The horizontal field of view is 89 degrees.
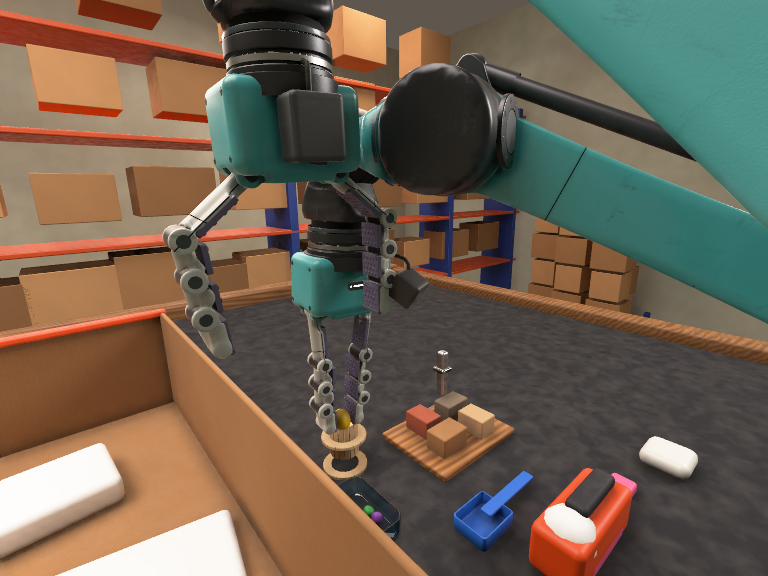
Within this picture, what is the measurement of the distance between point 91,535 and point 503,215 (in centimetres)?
482.6

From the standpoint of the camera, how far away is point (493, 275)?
16.860 feet

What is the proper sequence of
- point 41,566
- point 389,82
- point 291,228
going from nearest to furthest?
point 41,566
point 291,228
point 389,82

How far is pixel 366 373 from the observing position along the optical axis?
39.8 centimetres

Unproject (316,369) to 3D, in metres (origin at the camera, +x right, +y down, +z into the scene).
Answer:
(-0.064, 0.077, 0.366)

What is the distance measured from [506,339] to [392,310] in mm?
648

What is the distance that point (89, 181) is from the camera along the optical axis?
209.6 centimetres

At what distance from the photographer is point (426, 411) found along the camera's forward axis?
1019mm

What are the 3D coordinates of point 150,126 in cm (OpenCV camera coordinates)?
(-236.4, -163.5, 392.1)

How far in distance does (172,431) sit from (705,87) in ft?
4.038

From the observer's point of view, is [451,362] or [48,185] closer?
[451,362]

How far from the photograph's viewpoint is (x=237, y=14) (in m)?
0.207

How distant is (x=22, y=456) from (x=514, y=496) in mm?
1174

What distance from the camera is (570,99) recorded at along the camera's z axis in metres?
0.293

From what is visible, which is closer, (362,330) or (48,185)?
(362,330)

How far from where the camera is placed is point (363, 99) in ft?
10.315

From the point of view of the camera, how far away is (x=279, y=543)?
0.631 metres

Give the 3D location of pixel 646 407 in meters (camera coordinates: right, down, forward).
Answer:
(0.776, 0.353, 1.145)

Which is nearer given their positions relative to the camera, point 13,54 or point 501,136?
point 501,136

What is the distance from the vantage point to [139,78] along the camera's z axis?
12.445 feet

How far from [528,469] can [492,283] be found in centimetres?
444.1

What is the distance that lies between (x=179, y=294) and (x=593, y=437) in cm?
242.3

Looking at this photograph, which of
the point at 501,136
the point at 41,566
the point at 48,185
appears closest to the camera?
the point at 501,136
